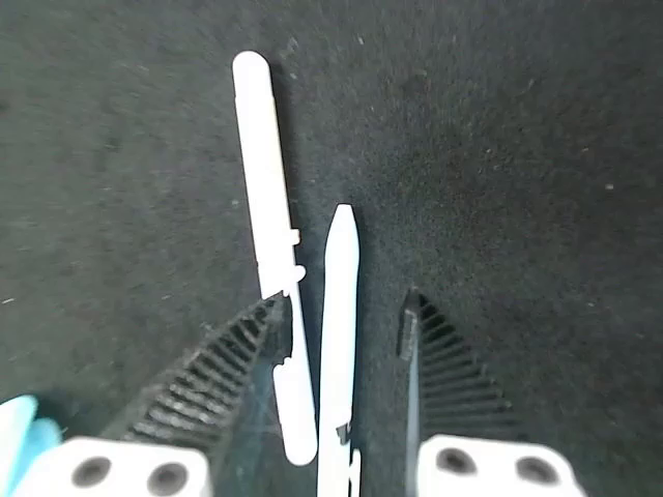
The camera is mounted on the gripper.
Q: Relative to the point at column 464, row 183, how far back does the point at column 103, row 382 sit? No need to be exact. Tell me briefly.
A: About 33mm further away.
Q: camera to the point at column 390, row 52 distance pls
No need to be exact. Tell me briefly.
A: 161mm or so.
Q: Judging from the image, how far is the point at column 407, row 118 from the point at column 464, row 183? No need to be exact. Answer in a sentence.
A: I get 30mm.
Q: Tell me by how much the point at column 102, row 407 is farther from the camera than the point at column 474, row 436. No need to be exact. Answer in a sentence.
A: The gap is 107mm.
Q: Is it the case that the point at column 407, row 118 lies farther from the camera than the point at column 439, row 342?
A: yes
